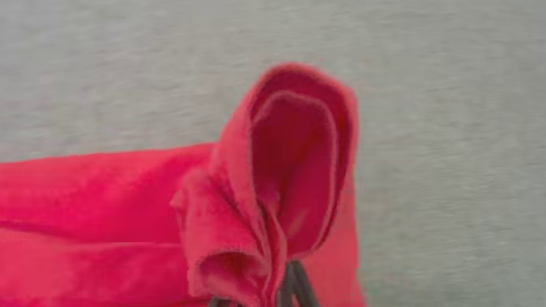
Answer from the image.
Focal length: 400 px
Is the surface at (x=199, y=114) farther from the camera than the surface at (x=103, y=299), or is it the other way around?
=> The surface at (x=199, y=114)
How far away from the viewer does the surface at (x=401, y=112) sit? Report lengths in cm.
=> 19.9 centimetres
How much distance separates the camera from the surface at (x=464, y=157)? Report lengths in cm.
=> 19.1 centimetres
The surface at (x=362, y=270) is it farther from camera than the surface at (x=412, y=135)? Write 1 for yes and 0 for no.
=> 0
Would you say the surface at (x=413, y=261) sits under 30 centimetres away from the camera? Write 1 for yes and 0 for no.
=> 1
